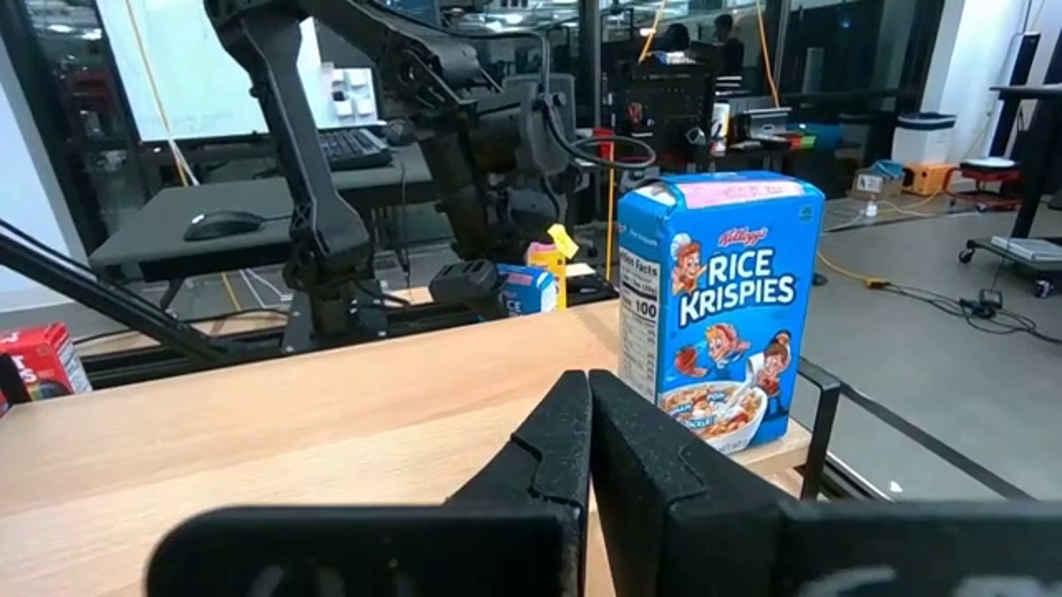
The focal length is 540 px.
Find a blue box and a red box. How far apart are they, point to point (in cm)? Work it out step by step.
Blue box: at (717, 229), depth ~ 20.8 cm
Red box: at (38, 347), depth ~ 46.4 cm
Offset across the image ~ 51.1 cm
Depth offset = 46.4 - 20.8 = 25.6 cm
Total distance = sqrt(offset across the image**2 + depth offset**2) = sqrt(51.1**2 + 25.6**2) = 57.2 cm
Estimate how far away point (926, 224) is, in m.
4.029
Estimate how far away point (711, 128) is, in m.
2.672
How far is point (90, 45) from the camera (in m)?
2.723
